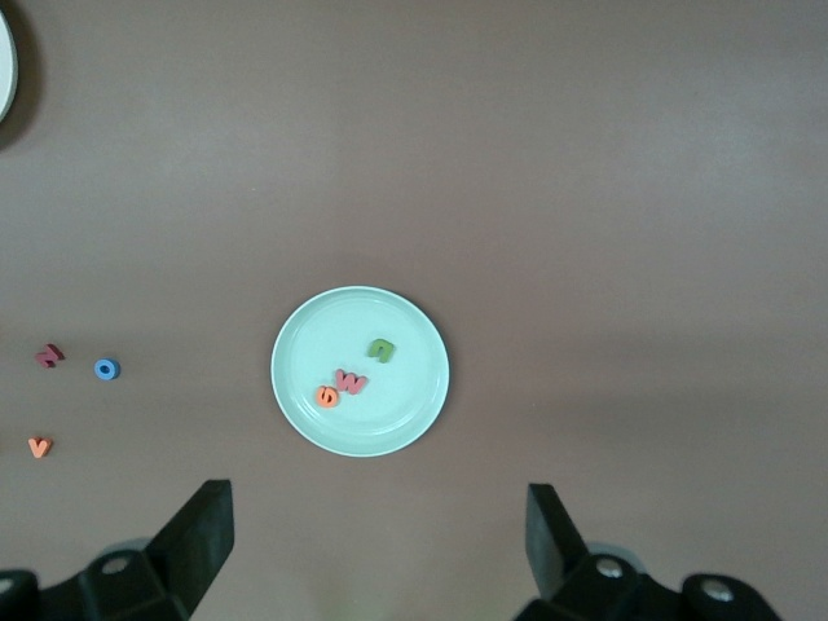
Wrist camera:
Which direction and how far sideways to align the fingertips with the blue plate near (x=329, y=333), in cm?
Left 8.5 cm
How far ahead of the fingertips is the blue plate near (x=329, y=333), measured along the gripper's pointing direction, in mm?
Around 408 mm
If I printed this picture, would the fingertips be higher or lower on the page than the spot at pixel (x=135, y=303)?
Lower
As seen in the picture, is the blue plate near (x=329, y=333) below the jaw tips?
No
